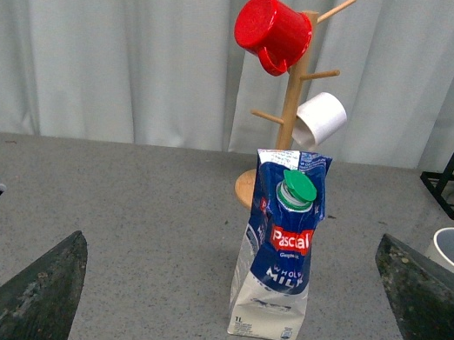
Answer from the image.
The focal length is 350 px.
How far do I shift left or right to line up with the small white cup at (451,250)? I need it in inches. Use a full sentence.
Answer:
To line the gripper up with the small white cup at (451,250), it needs to move 11.5 in to the right.
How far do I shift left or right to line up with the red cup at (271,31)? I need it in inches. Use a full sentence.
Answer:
To line the gripper up with the red cup at (271,31), it needs to move 3.0 in to the right.
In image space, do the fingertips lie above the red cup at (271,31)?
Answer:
No.
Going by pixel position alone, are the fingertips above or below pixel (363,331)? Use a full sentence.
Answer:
In the picture, the fingertips are above pixel (363,331).
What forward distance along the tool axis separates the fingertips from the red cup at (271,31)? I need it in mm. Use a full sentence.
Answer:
In the pointing direction, the distance still to close between the jaws and the red cup at (271,31) is 348 mm.
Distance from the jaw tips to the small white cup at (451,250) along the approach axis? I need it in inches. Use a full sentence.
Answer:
Moving straight along its axis, the tool tip reaches the level of the small white cup at (451,250) after 9.2 in.
